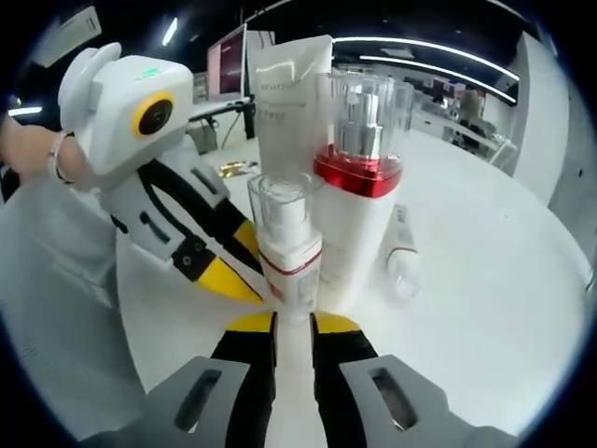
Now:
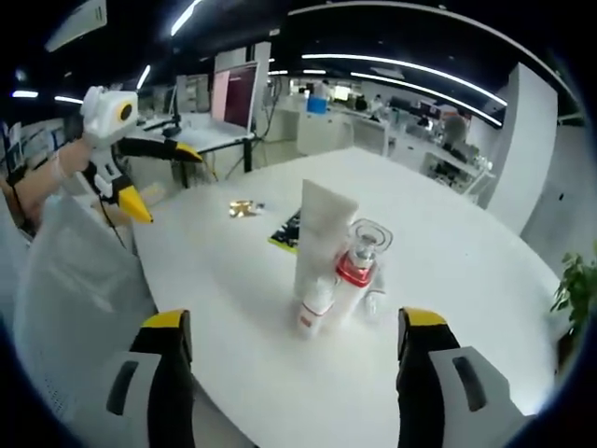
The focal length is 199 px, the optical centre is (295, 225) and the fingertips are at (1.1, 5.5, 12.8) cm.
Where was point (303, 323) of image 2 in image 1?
[275, 296]
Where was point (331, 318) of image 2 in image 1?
[324, 288]
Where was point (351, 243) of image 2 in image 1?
[334, 109]
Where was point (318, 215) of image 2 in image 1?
[276, 76]
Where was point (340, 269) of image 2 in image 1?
[322, 163]
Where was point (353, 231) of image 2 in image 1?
[333, 83]
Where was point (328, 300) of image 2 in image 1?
[303, 236]
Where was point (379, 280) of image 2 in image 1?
[407, 233]
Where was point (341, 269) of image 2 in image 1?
[323, 163]
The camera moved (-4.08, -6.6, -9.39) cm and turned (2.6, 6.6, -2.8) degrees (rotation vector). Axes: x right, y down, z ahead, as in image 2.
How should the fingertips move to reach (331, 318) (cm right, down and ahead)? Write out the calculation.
In image 1: (324, 288)
Lens distortion: too large to triangulate
Depth: about 22.5 cm
Right of the camera: about 4.5 cm
Down from the camera: about 11.7 cm
From the fingertips = (right, down, depth) - fingertips = (4.5, 11.7, 22.5) - (1.1, 5.5, 12.8) = (3.4, 6.2, 9.7) cm
Between the fingers? no
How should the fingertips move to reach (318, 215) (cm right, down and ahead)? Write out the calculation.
In image 1: (276, 76)
Lens distortion: too large to triangulate
Depth: about 18.7 cm
Right of the camera = (x - centre x) * depth / focal length = (318 - 295) * 18.7 / 199 = 2.2 cm
Down from the camera = (y - centre y) * depth / focal length = (215 - 225) * 18.7 / 199 = -0.9 cm
From the fingertips = (right, down, depth) - fingertips = (2.2, -0.9, 18.7) - (1.1, 5.5, 12.8) = (1.1, -6.4, 5.9) cm
Between the fingers? no
